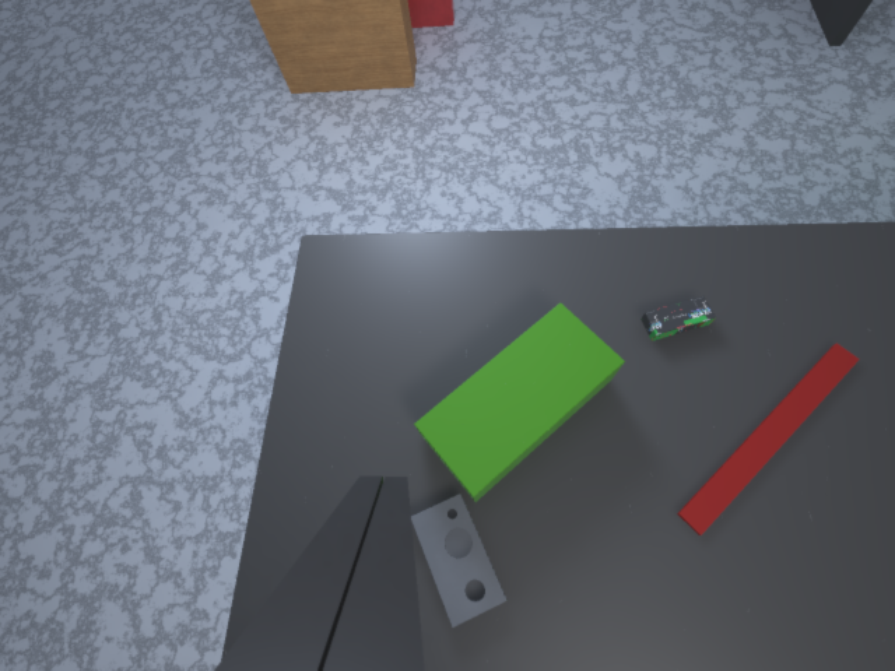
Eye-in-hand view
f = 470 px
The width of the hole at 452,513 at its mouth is 1.0 cm.
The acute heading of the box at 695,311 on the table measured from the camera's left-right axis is 15 degrees.
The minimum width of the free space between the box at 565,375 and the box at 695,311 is 6.8 cm.
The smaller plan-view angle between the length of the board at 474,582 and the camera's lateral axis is 66 degrees.
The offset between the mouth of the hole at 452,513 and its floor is 0.9 cm.
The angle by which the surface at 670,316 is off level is 0 degrees.
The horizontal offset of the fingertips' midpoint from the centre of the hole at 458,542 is 1.6 cm.
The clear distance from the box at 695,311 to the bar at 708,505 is 10.4 cm.
